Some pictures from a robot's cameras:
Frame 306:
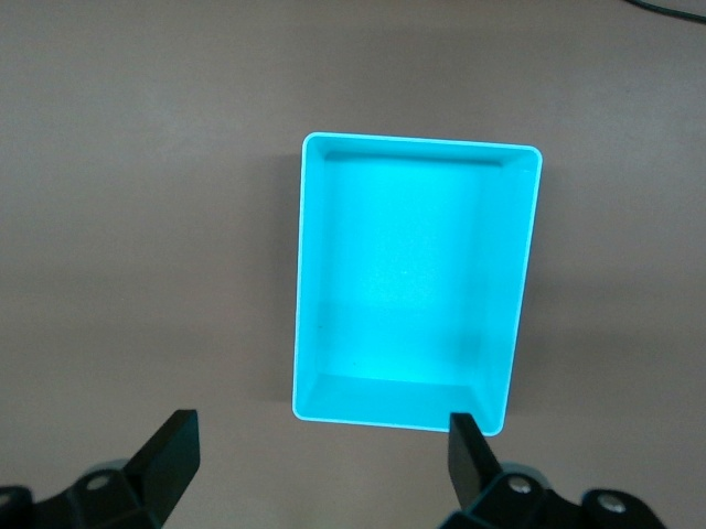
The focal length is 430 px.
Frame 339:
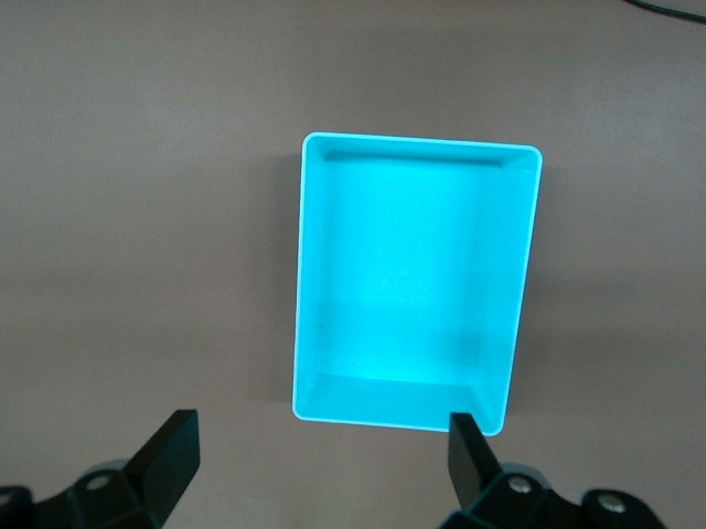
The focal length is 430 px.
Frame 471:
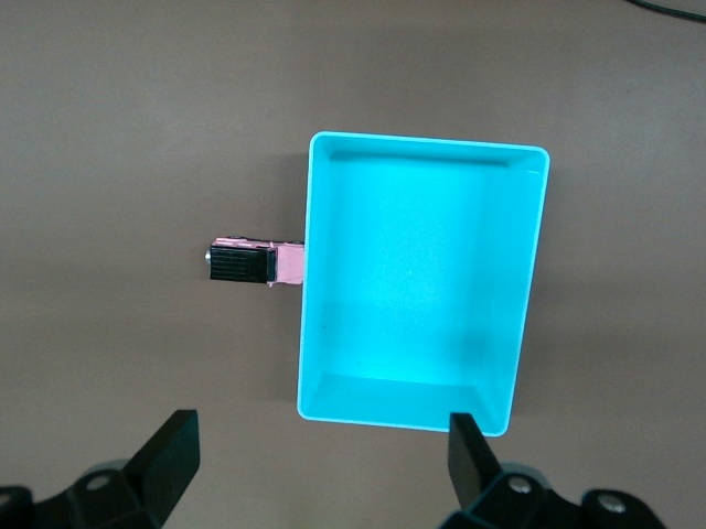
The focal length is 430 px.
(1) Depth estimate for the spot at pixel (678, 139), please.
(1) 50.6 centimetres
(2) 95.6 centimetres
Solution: (1)
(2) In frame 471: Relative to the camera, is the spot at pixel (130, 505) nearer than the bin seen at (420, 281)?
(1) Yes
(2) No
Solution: (1)
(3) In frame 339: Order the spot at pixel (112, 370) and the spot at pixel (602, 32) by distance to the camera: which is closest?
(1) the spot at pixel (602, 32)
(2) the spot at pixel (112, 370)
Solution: (1)
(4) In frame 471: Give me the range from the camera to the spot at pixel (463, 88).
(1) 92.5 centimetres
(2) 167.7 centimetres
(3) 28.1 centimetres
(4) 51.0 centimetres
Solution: (4)
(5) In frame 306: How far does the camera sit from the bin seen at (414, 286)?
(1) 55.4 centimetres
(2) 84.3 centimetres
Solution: (1)
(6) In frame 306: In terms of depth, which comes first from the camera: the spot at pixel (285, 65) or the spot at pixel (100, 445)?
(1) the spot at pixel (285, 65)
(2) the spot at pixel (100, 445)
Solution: (1)
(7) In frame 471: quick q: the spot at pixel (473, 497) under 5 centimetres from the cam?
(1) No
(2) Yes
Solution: (1)
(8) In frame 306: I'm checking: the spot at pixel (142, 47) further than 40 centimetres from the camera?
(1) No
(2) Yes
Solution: (2)
